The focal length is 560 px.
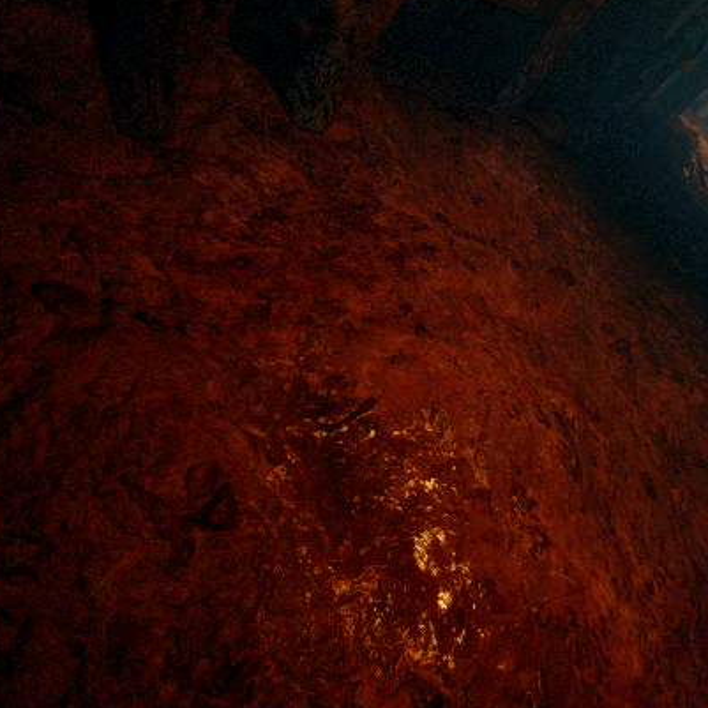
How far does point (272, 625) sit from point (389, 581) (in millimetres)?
476

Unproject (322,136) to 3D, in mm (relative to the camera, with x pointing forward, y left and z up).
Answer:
(3495, 177, 1297)

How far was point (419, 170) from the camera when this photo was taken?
12.8ft

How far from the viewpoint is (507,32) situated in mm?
5643

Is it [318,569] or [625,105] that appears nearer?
[318,569]

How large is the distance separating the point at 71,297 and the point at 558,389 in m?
2.57

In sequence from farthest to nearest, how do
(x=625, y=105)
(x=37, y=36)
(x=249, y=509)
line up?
(x=625, y=105), (x=37, y=36), (x=249, y=509)

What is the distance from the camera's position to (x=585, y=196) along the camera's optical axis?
5251 millimetres

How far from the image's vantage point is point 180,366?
196 centimetres

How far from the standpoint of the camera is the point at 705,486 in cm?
367

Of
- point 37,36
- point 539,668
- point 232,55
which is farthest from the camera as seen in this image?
point 232,55

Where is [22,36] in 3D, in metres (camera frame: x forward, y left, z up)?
(2.19, 1.18, 1.13)

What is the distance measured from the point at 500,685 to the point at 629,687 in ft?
2.52

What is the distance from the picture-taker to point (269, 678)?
1.50 m

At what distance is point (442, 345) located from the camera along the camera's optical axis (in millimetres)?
2694

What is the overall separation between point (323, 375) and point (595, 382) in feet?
7.27

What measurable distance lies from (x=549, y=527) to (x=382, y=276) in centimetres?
144

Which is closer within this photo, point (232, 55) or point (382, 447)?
point (382, 447)

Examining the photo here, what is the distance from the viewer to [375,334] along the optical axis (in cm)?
255

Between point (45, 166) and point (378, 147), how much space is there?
2042 mm

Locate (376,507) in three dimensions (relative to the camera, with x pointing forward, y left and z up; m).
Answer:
(2.11, -0.09, -0.58)

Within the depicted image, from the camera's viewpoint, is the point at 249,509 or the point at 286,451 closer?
the point at 249,509

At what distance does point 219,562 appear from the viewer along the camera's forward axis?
1616mm
